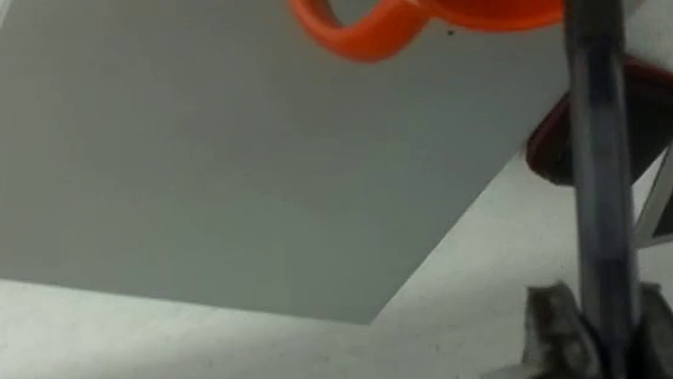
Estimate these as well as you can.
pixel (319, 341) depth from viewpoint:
0.514 meters
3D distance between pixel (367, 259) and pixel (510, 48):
0.137 meters
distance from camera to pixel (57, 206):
0.372 meters
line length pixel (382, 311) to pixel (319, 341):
0.041 meters
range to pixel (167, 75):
0.340 meters
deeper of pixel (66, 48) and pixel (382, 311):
pixel (382, 311)
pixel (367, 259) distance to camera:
0.450 meters
